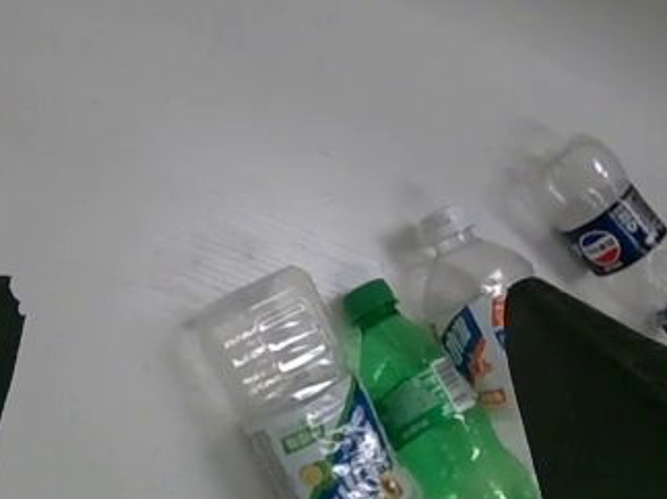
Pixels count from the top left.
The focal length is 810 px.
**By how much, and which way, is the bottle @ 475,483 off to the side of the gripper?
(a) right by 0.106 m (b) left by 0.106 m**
(a) right by 0.106 m

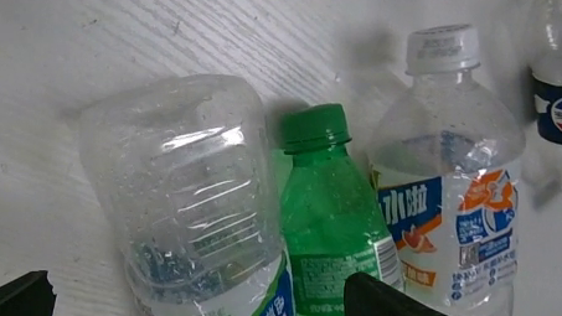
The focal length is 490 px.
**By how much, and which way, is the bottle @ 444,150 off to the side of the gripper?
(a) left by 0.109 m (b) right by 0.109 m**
(b) right by 0.109 m

